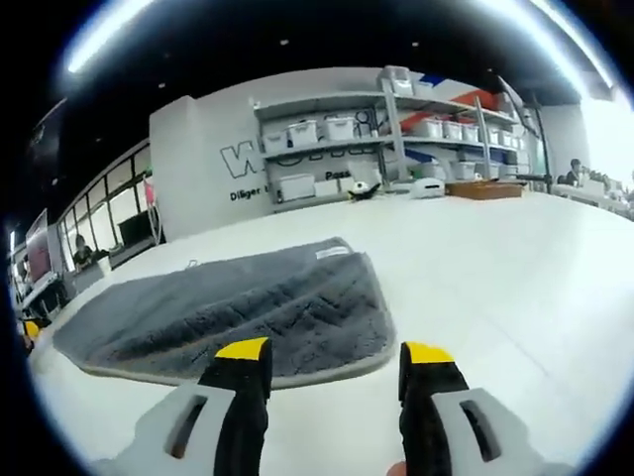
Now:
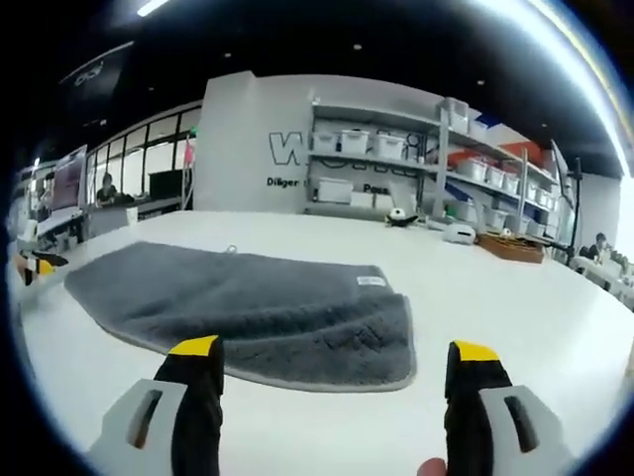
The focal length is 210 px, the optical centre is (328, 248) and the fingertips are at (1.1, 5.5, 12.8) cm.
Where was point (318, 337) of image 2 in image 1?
[260, 323]
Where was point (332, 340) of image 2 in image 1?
[277, 323]
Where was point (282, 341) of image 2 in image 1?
[225, 336]
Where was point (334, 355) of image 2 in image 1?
[285, 342]
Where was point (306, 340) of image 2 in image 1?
[250, 329]
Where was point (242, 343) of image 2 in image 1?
[187, 348]
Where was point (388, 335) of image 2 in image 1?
[347, 300]
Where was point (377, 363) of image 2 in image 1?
[339, 339]
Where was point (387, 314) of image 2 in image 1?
[343, 277]
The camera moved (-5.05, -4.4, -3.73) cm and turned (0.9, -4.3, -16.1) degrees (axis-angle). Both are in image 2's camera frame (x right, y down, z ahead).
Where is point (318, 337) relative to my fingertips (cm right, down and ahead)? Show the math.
In image 1: (260, 323)
Lens distortion: small
Corrected for the turn = (260, 323) rotated by (-0.9, 4.3, 16.1) degrees = (258, 306)
Parallax in x = 258 - 318 = -60 px
Pixels from centre = 258 - 328 = -70 px
Depth = (focal length * move right - pixels from centre * move ahead) / parallax = (210 * (-5.05) - (-70) * (-3.73)) / (-60) = (-1060.5 - 261.1) / (-60) = -1321.6 / (-60) = 22.0 cm
Right of the camera: about -1.1 cm
Down from the camera: about 10.0 cm
Offset = (right, down, depth) - fingertips = (-1.1, 10.0, 22.0) - (1.1, 5.5, 12.8) = (-2.2, 4.5, 9.2) cm
Would the fingertips close on that exact spot? no
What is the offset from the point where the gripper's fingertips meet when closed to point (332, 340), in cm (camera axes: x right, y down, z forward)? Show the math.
In image 1: (277, 323)
Lens distortion: small
Corrected for the turn = (277, 323) rotated by (-0.9, 4.3, 16.1) degrees = (274, 311)
Parallax in x = 274 - 332 = -58 px
Pixels from centre = 274 - 328 = -54 px
Depth = (focal length * move right - pixels from centre * move ahead) / parallax = (210 * (-5.05) - (-54) * (-3.73)) / (-58) = (-1060.5 - 201.42) / (-58) = -1261.92 / (-58) = 21.8 cm
Right of the camera: about 0.4 cm
Down from the camera: about 10.2 cm
Offset = (right, down, depth) - fingertips = (0.4, 10.2, 21.8) - (1.1, 5.5, 12.8) = (-0.7, 4.7, 9.0) cm
Would the fingertips close on that exact spot? no
